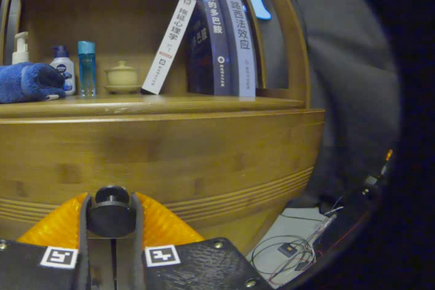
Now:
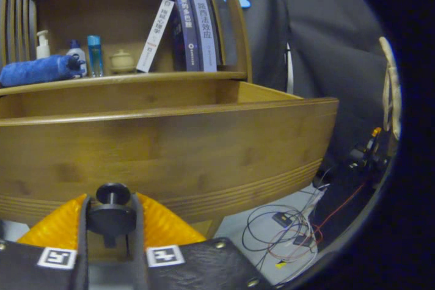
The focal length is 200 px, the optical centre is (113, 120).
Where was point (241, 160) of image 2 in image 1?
moved
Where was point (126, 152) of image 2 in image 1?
moved
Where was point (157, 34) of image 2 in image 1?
[173, 41]
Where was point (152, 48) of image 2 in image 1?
[166, 60]
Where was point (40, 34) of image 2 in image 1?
[18, 37]
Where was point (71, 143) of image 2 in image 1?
moved
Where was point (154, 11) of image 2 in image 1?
[169, 12]
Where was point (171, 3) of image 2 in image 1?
[192, 2]
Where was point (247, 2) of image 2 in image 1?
[267, 13]
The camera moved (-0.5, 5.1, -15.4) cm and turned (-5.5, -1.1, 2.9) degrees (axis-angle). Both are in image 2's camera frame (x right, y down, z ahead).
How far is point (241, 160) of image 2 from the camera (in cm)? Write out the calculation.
Match in image 1: it moved, so can't triangulate
Depth by eye ≈ 16.1 cm
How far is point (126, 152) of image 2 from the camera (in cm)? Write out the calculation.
Match in image 1: it moved, so can't triangulate
Depth by eye ≈ 15.8 cm
